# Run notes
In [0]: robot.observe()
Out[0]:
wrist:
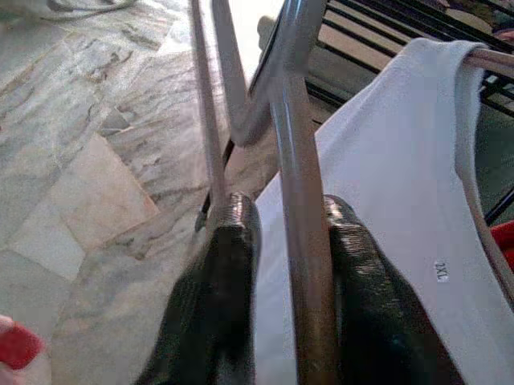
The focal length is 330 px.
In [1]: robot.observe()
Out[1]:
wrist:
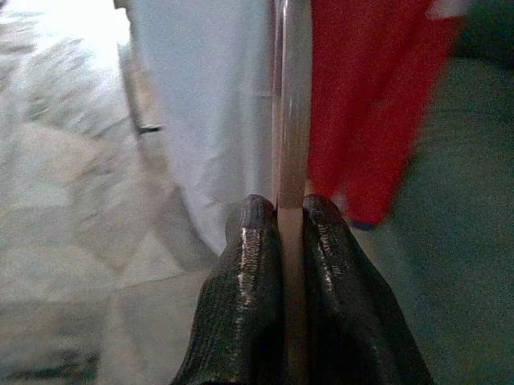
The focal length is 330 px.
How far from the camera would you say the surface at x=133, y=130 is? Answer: 103.9 centimeters
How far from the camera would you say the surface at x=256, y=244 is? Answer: 7.0 centimeters
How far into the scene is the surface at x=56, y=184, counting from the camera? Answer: 90.3 centimeters
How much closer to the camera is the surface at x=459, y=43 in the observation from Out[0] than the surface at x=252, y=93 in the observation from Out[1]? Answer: 16.5 centimeters
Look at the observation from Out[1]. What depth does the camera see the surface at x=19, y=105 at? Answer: 109.7 centimeters
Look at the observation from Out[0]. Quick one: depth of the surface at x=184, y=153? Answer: 91.6 centimeters
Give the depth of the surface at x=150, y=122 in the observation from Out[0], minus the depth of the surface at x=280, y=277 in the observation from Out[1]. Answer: 87.4 centimeters
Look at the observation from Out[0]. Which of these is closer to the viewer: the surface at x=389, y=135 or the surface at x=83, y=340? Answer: the surface at x=389, y=135
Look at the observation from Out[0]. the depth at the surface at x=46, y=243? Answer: 68.7 centimeters
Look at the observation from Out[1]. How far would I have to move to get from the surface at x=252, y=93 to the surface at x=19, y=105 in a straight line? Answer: 110.4 centimeters
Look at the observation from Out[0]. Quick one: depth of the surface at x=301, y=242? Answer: 7.1 centimeters
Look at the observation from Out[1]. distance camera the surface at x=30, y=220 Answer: 84.3 centimeters
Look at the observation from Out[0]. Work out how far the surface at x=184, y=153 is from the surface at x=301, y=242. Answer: 88.0 centimeters
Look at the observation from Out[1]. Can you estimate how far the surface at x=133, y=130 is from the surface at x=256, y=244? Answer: 106.6 centimeters
